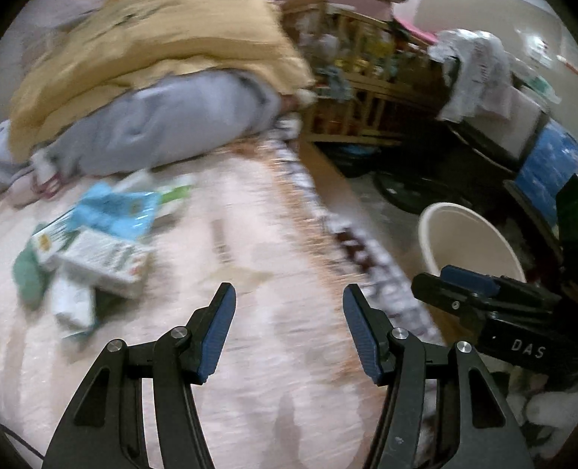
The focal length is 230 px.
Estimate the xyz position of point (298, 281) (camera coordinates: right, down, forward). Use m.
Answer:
(0.009, 0.044, 0.214)

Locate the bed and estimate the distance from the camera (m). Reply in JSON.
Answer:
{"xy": [254, 363], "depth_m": 0.158}

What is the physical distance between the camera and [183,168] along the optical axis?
1.052 ft

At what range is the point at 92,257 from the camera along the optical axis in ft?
0.532

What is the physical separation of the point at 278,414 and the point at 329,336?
7.7 cm

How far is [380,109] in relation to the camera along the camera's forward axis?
3.028ft

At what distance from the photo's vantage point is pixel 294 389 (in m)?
0.147

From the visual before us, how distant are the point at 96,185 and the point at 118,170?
76 mm

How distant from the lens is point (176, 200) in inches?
10.06

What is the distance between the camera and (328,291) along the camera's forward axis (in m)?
0.207

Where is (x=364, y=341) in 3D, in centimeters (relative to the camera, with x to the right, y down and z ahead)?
(3.1, 4.4, 8.3)

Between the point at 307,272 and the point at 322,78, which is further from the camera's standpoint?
the point at 322,78

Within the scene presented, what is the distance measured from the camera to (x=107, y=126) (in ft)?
0.816

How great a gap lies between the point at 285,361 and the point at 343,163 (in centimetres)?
104.6

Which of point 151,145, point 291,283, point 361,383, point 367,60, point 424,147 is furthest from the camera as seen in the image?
point 424,147

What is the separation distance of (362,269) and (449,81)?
41.66 inches

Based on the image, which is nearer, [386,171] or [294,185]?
[294,185]

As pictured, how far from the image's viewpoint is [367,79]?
2.582ft
